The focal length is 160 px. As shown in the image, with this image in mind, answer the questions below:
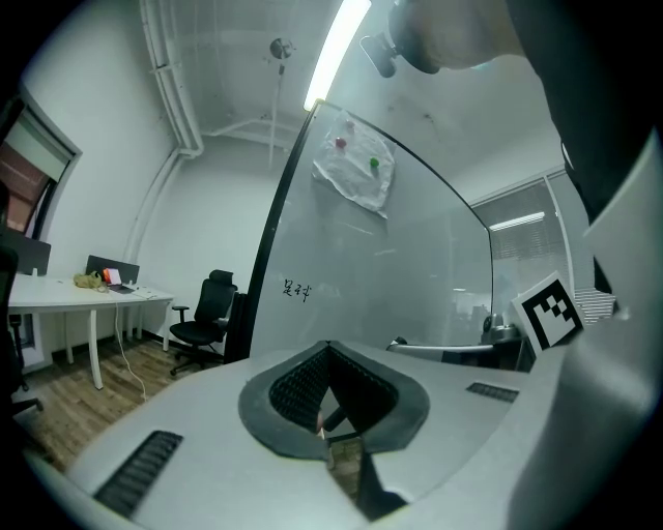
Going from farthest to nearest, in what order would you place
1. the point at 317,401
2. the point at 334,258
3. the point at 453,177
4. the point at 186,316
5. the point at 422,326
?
the point at 453,177
the point at 186,316
the point at 422,326
the point at 334,258
the point at 317,401

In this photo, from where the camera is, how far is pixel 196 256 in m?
1.695

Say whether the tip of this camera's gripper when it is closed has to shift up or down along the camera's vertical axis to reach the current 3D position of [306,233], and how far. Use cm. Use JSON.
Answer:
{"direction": "up", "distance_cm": 11.1}

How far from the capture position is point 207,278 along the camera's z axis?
172.3 cm

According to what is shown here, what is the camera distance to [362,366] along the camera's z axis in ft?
0.234

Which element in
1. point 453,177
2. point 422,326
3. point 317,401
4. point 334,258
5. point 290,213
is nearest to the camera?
point 317,401

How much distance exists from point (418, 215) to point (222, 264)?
2.197 meters

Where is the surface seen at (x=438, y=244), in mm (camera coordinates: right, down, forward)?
(357, -66, 448)

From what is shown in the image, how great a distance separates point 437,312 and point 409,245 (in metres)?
0.236

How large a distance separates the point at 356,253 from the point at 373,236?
61 millimetres

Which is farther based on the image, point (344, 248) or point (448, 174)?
point (448, 174)

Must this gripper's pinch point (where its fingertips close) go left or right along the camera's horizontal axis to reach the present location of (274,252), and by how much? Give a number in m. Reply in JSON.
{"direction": "left", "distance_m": 0.101}

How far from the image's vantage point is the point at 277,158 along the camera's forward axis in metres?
2.227

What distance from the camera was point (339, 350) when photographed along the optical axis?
9.2cm

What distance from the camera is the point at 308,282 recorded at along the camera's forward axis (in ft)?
0.887

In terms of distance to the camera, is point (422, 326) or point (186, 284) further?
point (186, 284)

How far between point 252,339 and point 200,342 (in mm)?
1622

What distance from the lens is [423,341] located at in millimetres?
382

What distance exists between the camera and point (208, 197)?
179.5cm

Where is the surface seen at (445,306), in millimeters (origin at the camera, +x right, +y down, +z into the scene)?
(389, 140, 442)

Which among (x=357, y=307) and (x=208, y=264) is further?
(x=208, y=264)

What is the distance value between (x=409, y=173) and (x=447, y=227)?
0.241 m

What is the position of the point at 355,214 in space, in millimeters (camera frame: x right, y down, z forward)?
(57, -109, 325)

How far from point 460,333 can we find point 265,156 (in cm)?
308.4

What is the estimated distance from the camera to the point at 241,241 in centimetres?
195.0

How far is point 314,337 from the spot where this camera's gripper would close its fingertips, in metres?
0.176

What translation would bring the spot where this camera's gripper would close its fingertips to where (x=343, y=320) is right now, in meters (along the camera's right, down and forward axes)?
(0.019, 0.053, 0.179)
